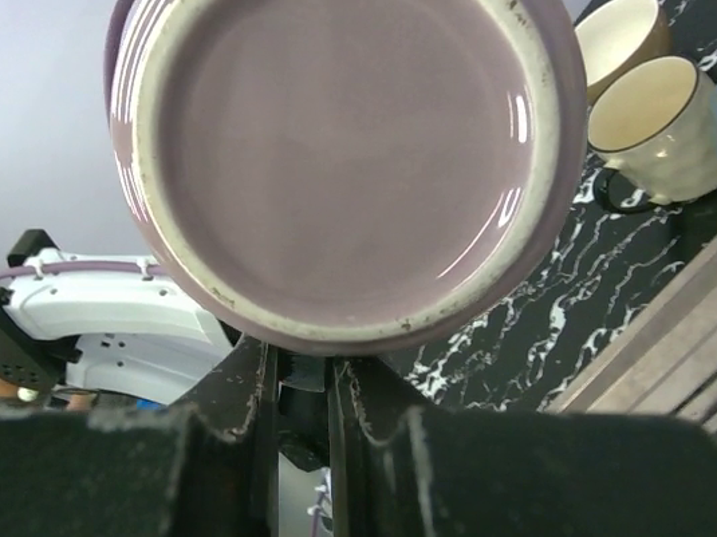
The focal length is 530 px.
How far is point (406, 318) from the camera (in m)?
0.096
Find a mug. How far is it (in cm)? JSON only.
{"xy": [652, 123], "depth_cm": 38.4}
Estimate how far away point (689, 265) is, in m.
0.387
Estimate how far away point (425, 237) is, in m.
0.092
